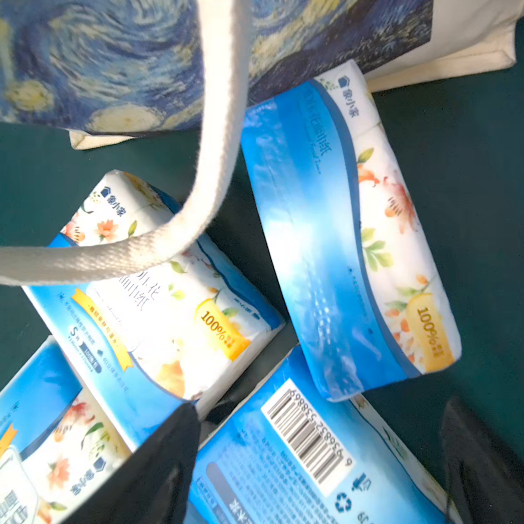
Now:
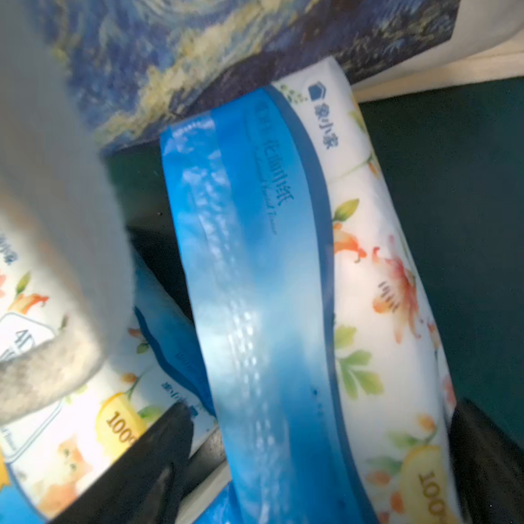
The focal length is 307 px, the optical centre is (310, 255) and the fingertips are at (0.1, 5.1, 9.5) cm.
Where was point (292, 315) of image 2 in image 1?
[332, 225]
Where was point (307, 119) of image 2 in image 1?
[338, 99]
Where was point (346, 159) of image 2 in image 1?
[364, 123]
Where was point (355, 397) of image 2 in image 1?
[376, 270]
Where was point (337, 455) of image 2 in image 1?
[367, 304]
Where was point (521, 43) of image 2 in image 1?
[491, 45]
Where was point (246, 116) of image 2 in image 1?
[298, 99]
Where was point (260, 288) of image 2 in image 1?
[311, 209]
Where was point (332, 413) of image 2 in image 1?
[362, 280]
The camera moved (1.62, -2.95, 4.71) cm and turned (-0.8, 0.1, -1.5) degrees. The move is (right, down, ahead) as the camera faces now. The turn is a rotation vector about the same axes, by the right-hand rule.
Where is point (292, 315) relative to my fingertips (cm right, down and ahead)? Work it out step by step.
In image 1: (332, 225)
Lens distortion: small, but non-square pixels can throw off triangulation
Estimated depth ≈ 8.4 cm
Right of the camera = (x - centre x) * depth / focal length = (292 - 310) * 8.4 / 307 = -0.5 cm
Down from the camera = (y - centre y) * depth / focal length = (315 - 255) * 8.4 / 307 = 1.6 cm
From the fingertips = (right, down, depth) - fingertips = (-0.5, 1.6, 8.4) - (0.1, 5.1, 9.5) = (-0.6, -3.5, -1.1) cm
Between the fingers? no
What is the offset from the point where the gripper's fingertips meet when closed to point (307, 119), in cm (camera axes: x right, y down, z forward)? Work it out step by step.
In image 1: (338, 99)
Lens distortion: small
Without the rotation = (338, 99) rotated by (0.8, -0.1, 1.5) degrees = (342, 94)
Disparity in x = 342 - 307 = 35 px
Pixels from centre = 342 - 310 = 32 px
Depth = (focal length * move right - pixels from centre * move ahead) / disparity = (307 * 1.62 - 32 * 4.71) / 35 = (497.34 - 150.72) / 35 = 346.62 / 35 = 9.9 cm
Right of the camera ≈ -0.1 cm
Down from the camera ≈ -4.1 cm
From the fingertips = (right, down, depth) - fingertips = (-0.1, -4.1, 9.9) - (0.1, 5.1, 9.5) = (-0.2, -9.2, 0.4) cm
Between the fingers? no
